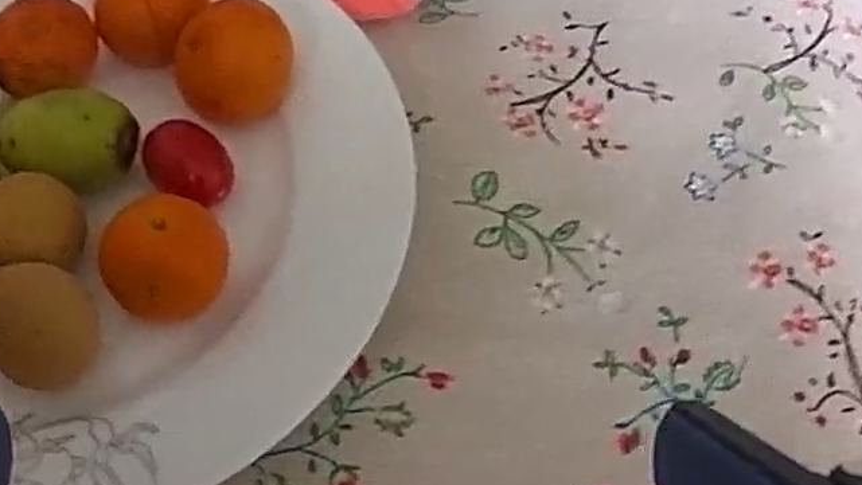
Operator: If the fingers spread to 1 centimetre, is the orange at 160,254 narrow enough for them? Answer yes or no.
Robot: No
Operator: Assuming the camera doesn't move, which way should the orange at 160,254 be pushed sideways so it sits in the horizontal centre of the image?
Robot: Right
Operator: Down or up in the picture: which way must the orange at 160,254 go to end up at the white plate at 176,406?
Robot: Down
